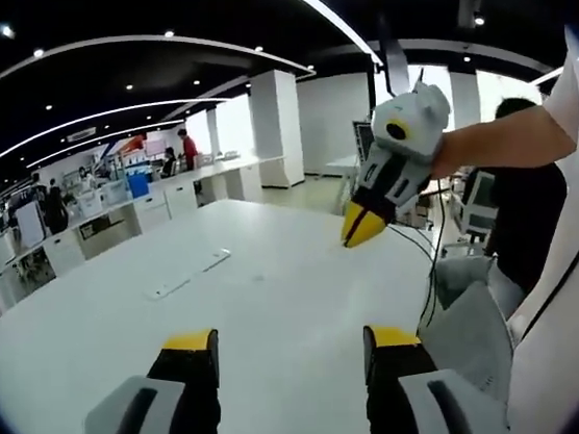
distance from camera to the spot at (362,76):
3.82 metres
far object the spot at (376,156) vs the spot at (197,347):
The spot at (376,156)
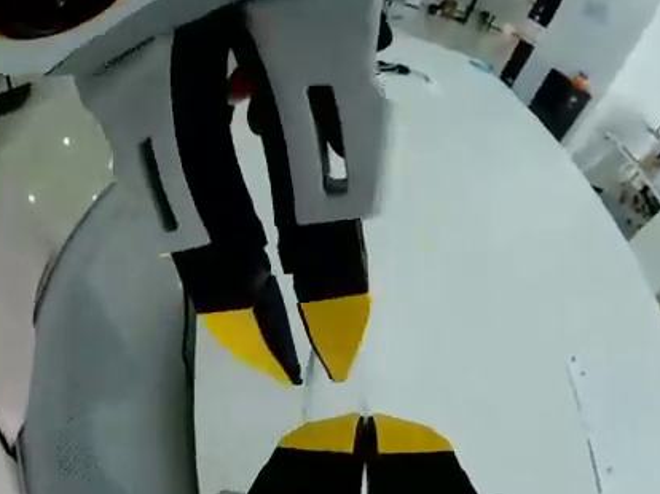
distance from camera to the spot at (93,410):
0.22 metres
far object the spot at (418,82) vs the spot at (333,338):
The spot at (418,82)
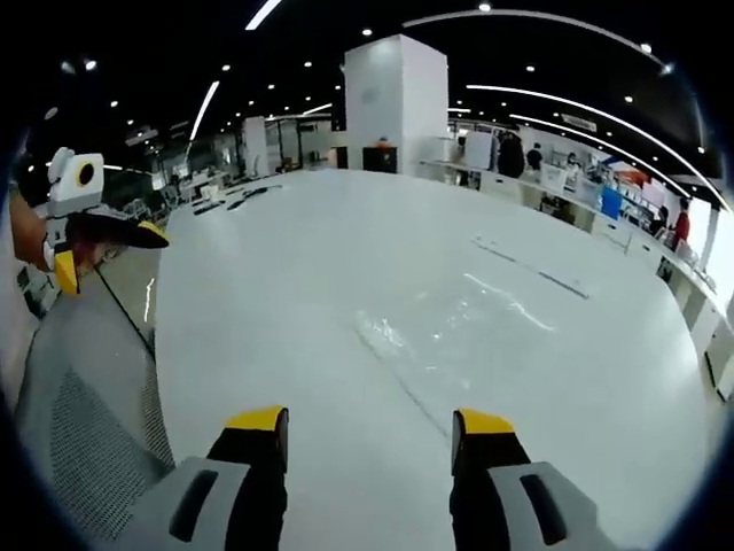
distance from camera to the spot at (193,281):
0.37 metres
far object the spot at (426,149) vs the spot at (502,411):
The spot at (426,149)
